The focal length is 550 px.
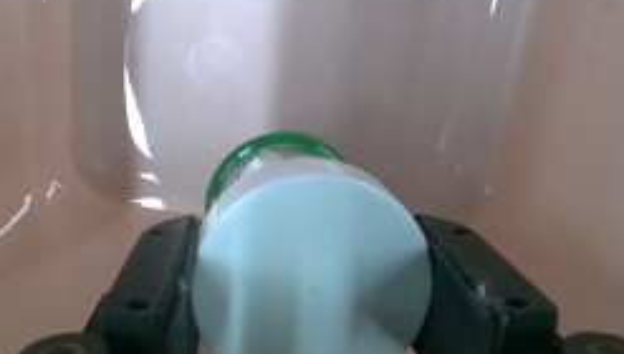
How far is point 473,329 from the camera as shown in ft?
0.253

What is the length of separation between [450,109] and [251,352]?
0.120 metres

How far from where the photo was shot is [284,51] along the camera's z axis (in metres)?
0.174

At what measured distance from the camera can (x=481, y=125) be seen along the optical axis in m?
0.185

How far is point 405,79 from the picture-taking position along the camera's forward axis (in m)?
0.179

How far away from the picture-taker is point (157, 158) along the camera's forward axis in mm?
177

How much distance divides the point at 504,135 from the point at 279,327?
12.4cm

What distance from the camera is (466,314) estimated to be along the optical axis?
7.9 cm

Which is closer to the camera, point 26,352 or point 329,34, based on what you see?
point 26,352

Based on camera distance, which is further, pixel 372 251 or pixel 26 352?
pixel 372 251

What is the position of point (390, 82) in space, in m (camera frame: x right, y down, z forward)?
(0.024, -0.029, 0.179)

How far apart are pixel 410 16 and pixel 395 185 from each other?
0.173 feet

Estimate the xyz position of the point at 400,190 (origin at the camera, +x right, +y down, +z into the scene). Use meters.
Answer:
(0.029, 0.005, 0.187)

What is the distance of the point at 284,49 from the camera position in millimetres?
174

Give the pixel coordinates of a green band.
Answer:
(289, 142)

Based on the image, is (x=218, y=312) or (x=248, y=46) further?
(x=248, y=46)

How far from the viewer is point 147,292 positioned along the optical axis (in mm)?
74

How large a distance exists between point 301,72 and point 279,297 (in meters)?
0.103
